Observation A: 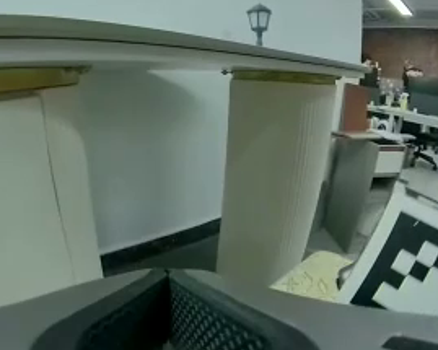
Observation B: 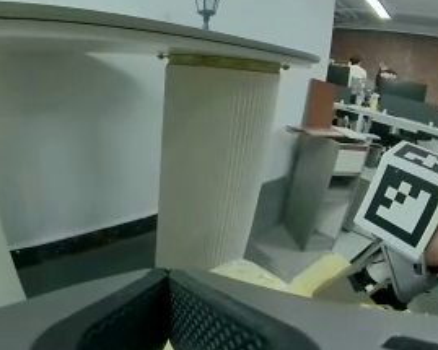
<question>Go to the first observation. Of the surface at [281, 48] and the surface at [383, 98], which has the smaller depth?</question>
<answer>the surface at [281, 48]</answer>
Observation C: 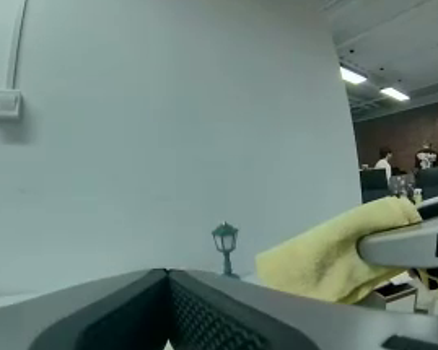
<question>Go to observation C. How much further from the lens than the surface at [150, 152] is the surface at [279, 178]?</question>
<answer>363 millimetres</answer>
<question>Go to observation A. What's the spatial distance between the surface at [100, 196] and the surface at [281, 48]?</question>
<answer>1001 millimetres</answer>
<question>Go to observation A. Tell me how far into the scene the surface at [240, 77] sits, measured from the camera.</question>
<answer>587 millimetres</answer>
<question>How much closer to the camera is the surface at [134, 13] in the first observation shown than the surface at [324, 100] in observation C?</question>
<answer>855 millimetres</answer>
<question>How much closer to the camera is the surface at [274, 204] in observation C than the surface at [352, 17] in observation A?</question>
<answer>235 millimetres</answer>
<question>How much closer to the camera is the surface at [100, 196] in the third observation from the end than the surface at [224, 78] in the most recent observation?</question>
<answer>273 millimetres</answer>
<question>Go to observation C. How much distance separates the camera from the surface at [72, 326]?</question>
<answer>59 millimetres</answer>
